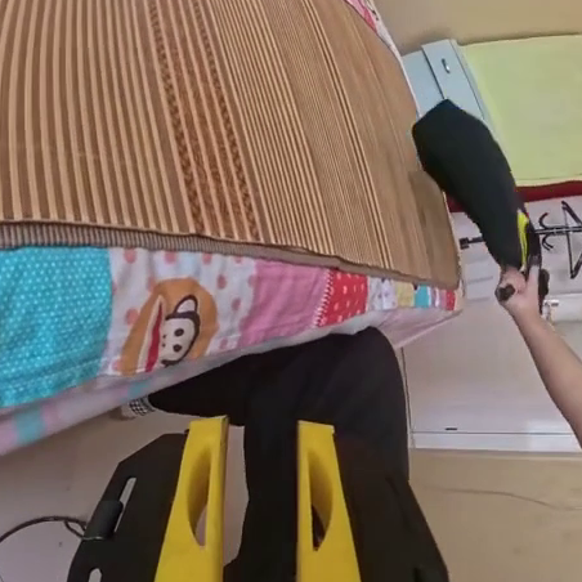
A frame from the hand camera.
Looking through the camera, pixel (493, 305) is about 2207 mm away.
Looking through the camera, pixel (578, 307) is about 1925 mm away.
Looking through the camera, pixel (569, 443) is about 1926 mm away.
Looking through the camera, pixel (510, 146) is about 1833 mm away.
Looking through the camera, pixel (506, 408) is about 2175 mm away.
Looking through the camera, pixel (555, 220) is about 1930 mm away.
